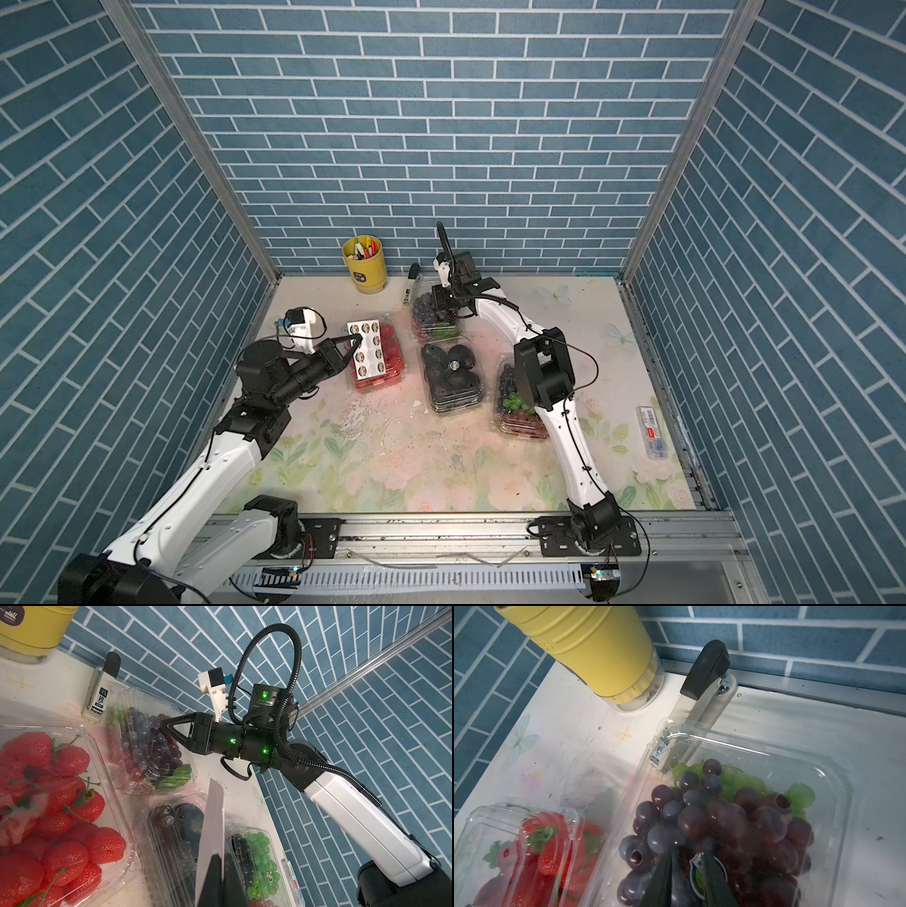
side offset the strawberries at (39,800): Left: 188 mm
